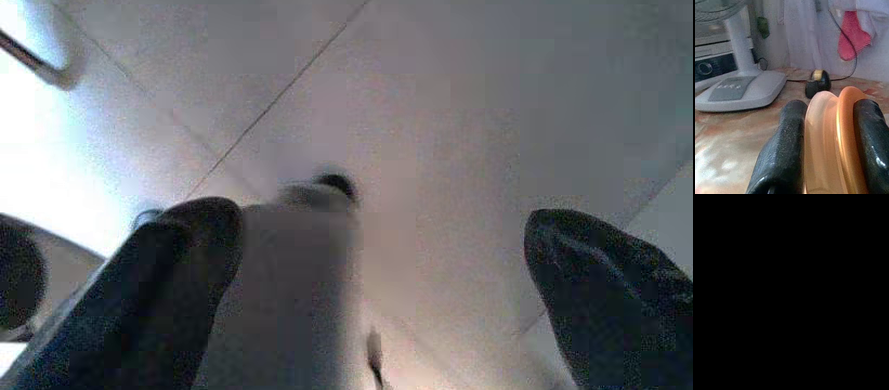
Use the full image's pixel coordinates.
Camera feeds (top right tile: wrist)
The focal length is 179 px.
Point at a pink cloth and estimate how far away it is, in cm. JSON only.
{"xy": [853, 34], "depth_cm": 61.9}
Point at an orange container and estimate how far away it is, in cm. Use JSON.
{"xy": [838, 142], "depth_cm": 7.4}
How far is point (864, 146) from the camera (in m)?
0.066
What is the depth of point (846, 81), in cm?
61.2
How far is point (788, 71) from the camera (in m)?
0.765
